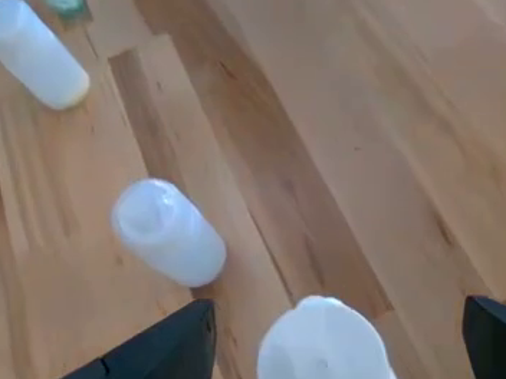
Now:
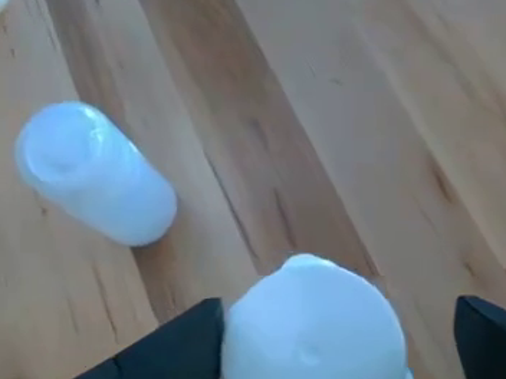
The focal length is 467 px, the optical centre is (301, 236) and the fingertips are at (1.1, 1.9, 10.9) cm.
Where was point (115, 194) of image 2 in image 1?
[182, 248]
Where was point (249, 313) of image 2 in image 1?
[276, 339]
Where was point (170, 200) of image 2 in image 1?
[221, 249]
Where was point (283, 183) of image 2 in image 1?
[313, 235]
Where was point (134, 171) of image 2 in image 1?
[196, 229]
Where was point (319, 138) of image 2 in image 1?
[342, 196]
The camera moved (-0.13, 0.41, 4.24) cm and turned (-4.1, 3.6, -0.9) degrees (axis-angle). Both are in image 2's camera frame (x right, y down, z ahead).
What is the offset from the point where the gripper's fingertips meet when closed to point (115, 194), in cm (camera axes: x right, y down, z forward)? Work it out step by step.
Match in image 1: (182, 248)
Lens distortion: small
Corrected for the turn = (182, 248) rotated by (4.1, -3.6, 0.9) degrees = (150, 212)
Disparity in x = 150 - 115 = 35 px
Pixels from centre = 150 - 301 = -151 px
Depth = (focal length * move right - pixels from centre * move ahead) / disparity = (467 * (-0.13) - (-151) * 4.24) / 35 = (-60.71 - (-640.24)) / 35 = 579.53 / 35 = 16.6 cm
Right of the camera = (x - centre x) * depth / focal length = (115 - 301) * 16.6 / 467 = -6.6 cm
Down from the camera = (y - centre y) * depth / focal length = (194 - 236) * 16.6 / 467 = -1.5 cm
From the fingertips = (right, down, depth) - fingertips = (-6.6, -1.5, 16.6) - (1.1, 1.9, 10.9) = (-7.7, -3.4, 5.7) cm
Would the fingertips close on that exact spot? no
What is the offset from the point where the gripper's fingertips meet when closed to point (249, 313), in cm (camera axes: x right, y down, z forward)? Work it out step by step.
Match in image 1: (276, 339)
Lens distortion: small
Corrected for the turn = (276, 339) rotated by (4.1, -3.6, 0.9) degrees = (246, 304)
Disparity in y = 304 - 313 = -9 px, too small to triangulate
Depth ~ 9.8 cm
Right of the camera = (x - centre x) * depth / focal length = (249 - 301) * 9.8 / 467 = -1.1 cm
Down from the camera = (y - centre y) * depth / focal length = (313 - 236) * 9.8 / 467 = 1.6 cm
From the fingertips = (right, down, depth) - fingertips = (-1.1, 1.6, 9.8) - (1.1, 1.9, 10.9) = (-2.2, -0.3, -1.1) cm
Would the fingertips close on that exact spot? maybe
